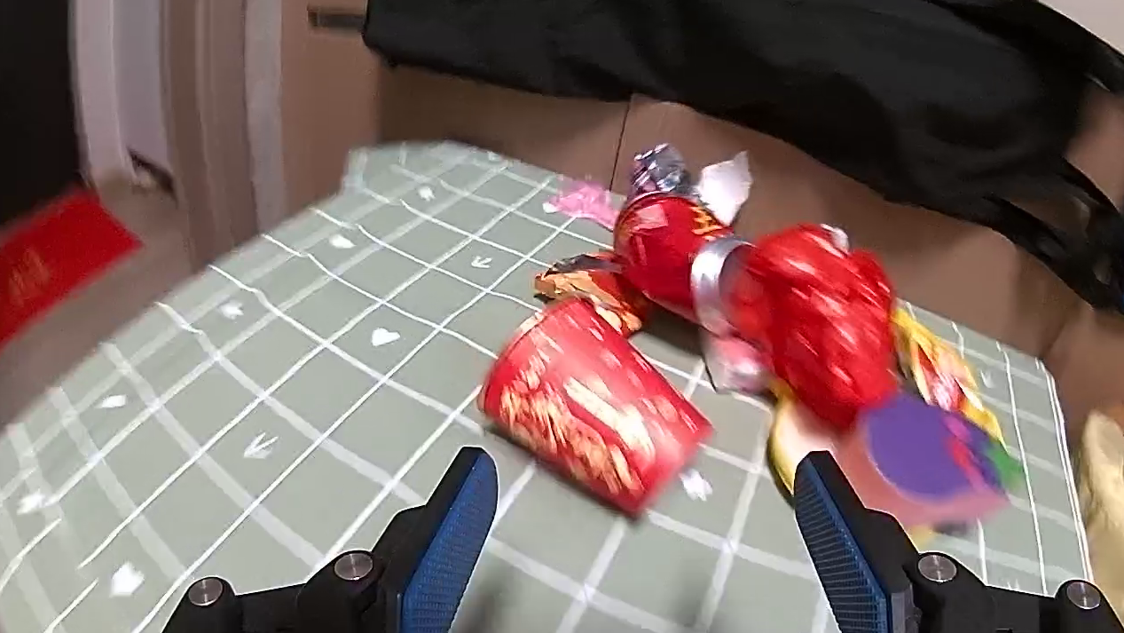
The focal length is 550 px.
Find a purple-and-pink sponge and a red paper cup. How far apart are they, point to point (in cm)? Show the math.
Purple-and-pink sponge: pixel (935, 468), depth ≈ 21.9 cm
Red paper cup: pixel (593, 410), depth ≈ 20.9 cm
Difference across the image ≈ 15.8 cm
Depth difference = 21.9 - 20.9 = 1.0 cm
Distance = sqrt(difference across the image^2 + depth difference^2) = sqrt(15.8^2 + 1.0^2) = 15.8 cm
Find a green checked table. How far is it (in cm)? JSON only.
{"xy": [287, 406], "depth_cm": 22.5}
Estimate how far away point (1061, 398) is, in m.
0.419
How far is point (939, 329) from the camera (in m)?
0.407
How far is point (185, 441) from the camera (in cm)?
18.8
